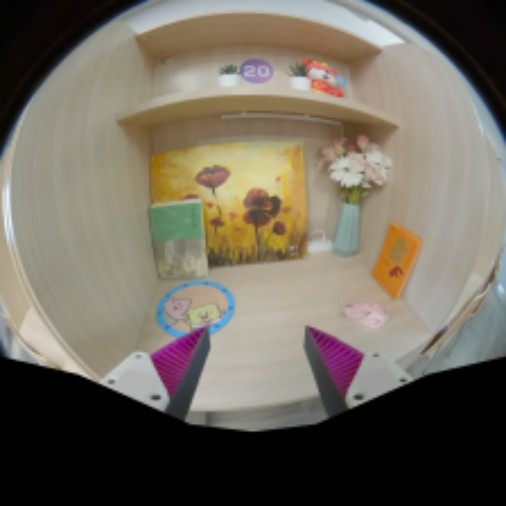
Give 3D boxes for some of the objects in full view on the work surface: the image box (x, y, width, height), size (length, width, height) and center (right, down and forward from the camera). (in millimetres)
1. pink scrunchie: [343, 303, 46, 25]; [123, 44, 38]; [279, 153, 409] mm

